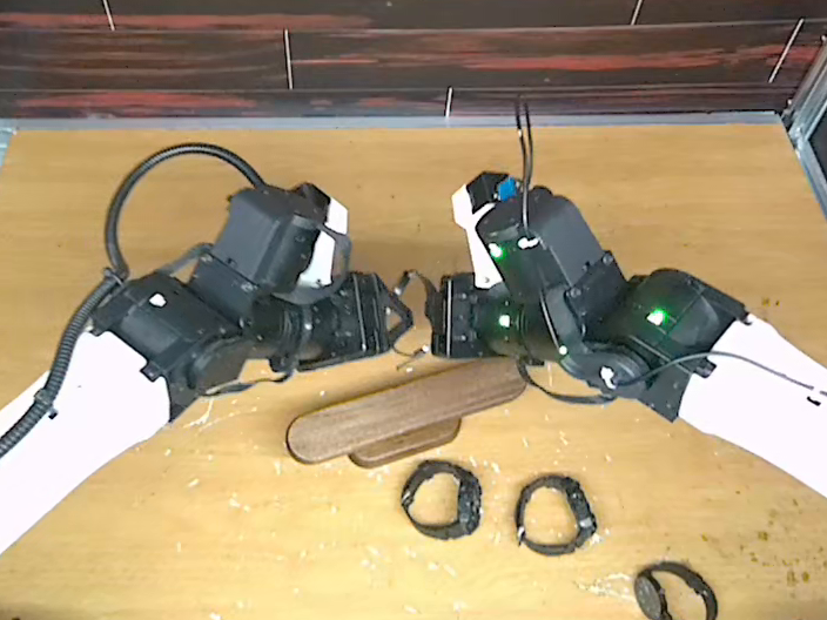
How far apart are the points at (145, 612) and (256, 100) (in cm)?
67.6
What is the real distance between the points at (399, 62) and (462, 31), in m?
0.09
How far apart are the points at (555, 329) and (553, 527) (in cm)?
39.8
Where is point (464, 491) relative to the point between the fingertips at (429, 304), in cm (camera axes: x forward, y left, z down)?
8.0, -4.2, 19.3
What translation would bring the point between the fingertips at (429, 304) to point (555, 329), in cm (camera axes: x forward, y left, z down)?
-20.5, -6.3, -0.7
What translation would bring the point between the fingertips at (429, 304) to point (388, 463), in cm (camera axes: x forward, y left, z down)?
13.5, 3.0, 18.2
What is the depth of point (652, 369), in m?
0.51
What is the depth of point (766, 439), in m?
0.49
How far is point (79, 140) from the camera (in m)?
1.23
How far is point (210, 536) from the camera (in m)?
0.88
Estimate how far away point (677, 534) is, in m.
0.87
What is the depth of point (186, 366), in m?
0.52
